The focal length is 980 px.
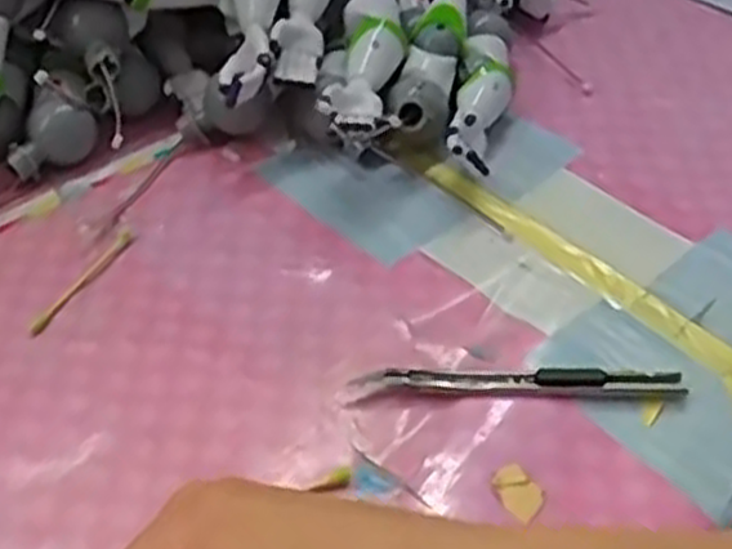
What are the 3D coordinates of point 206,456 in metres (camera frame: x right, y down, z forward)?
(-0.064, 0.073, 0.394)

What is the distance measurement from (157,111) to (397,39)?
0.141m

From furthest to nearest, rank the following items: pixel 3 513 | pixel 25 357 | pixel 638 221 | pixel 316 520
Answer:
pixel 638 221 > pixel 25 357 > pixel 3 513 > pixel 316 520

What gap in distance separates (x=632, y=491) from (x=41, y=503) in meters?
0.229

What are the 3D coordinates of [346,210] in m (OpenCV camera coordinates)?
(-0.010, -0.033, 0.503)

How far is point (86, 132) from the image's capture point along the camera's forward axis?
52.4cm

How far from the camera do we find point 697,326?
44.4 centimetres

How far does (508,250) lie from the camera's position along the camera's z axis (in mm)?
478

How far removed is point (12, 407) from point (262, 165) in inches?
7.51

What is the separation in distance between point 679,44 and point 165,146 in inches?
12.51

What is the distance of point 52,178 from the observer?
522 millimetres

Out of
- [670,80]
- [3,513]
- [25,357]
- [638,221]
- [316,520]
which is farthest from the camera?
[670,80]

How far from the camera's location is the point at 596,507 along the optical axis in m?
0.389

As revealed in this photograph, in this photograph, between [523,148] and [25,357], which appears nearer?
[25,357]

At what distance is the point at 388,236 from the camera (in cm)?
48.5

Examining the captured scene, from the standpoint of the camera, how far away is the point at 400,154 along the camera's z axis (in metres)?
0.540

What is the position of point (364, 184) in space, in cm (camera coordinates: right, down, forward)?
(-0.1, -4.7, 51.8)

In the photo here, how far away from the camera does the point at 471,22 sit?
0.576 meters

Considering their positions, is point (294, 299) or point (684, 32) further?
point (684, 32)

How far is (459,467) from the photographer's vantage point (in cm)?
38.8

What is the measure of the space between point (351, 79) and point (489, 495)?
0.235 metres

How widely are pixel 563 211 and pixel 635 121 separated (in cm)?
9.6

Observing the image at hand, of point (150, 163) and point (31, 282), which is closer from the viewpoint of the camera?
point (31, 282)
